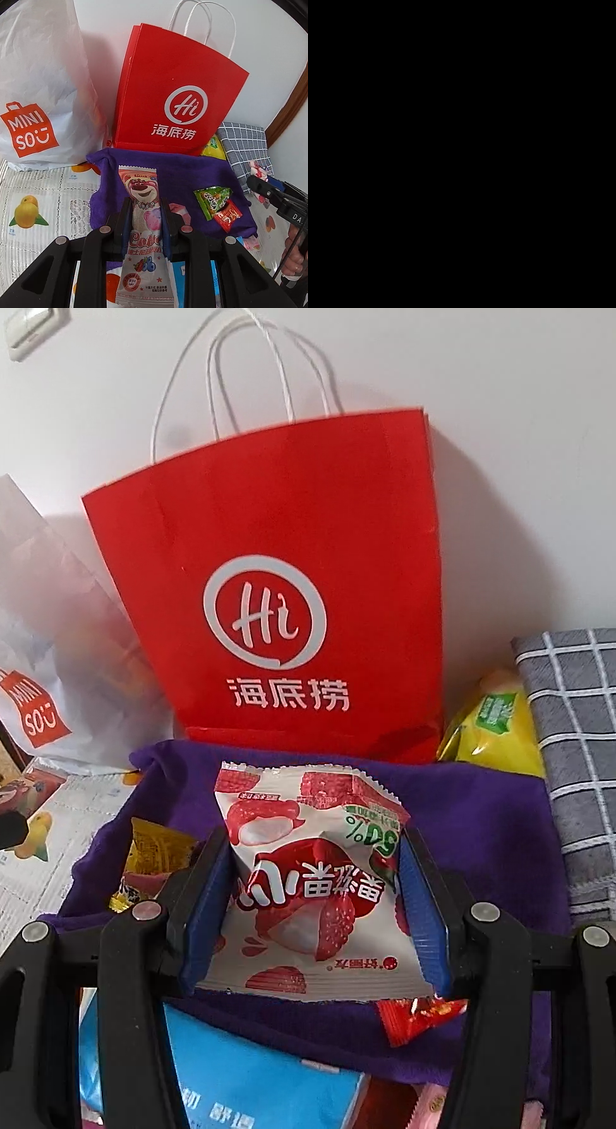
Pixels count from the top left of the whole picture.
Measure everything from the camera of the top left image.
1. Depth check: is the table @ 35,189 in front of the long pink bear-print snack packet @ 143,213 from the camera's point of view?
No.
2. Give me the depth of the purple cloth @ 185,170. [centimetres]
34.6 centimetres.
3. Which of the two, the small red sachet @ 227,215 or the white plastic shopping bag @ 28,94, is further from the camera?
The small red sachet.
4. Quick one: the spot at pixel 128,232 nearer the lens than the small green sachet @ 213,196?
Yes.
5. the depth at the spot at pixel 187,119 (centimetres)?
27.4 centimetres.
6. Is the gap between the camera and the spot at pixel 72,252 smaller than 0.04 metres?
No.
